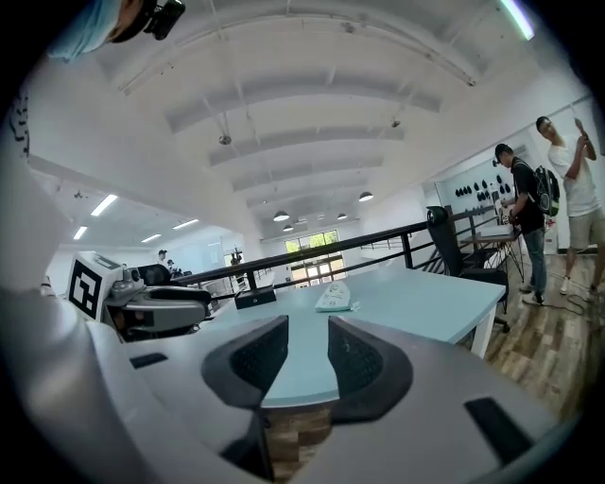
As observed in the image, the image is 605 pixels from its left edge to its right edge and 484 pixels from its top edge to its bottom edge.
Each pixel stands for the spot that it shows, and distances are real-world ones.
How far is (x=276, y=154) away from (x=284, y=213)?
1.788 meters

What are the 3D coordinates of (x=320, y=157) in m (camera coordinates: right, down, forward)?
(0.503, -2.877, 4.248)

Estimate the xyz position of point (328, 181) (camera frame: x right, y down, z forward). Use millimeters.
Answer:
(948, -2657, 5593)

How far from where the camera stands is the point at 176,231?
14.750ft

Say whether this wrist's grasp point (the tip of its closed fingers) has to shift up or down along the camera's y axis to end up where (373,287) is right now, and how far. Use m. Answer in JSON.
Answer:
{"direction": "down", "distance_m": 0.164}

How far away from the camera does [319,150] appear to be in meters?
3.940

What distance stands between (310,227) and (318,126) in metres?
4.878

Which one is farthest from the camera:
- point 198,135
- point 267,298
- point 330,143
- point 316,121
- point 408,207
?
point 408,207

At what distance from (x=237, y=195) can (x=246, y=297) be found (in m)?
5.211

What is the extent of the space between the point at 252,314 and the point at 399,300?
2.171ft

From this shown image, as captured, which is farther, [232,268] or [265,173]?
[265,173]

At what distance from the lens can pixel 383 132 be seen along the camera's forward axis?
3303mm

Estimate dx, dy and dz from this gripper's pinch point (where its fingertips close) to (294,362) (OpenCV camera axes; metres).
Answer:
(-0.021, 0.244, 0.197)

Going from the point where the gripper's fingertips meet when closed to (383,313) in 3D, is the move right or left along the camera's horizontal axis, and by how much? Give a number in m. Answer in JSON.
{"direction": "right", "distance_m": 0.270}

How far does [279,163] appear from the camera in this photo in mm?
4072

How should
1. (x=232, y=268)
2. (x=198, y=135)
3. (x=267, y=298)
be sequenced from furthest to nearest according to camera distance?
1. (x=198, y=135)
2. (x=232, y=268)
3. (x=267, y=298)

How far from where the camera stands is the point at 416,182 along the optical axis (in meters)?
3.932

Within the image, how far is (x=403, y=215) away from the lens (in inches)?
192.91

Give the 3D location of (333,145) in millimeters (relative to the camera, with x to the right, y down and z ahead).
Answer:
(831, -3014, 3761)

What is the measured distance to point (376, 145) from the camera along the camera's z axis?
391.0 cm

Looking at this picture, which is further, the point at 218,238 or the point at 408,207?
the point at 218,238

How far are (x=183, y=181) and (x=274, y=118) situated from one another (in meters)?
2.645

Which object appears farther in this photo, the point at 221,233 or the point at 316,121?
the point at 221,233

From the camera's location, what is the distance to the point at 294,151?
3.756 metres

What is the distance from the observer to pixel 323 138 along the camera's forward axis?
3.299 metres

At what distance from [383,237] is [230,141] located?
255.5cm

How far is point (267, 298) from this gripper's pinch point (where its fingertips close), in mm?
795
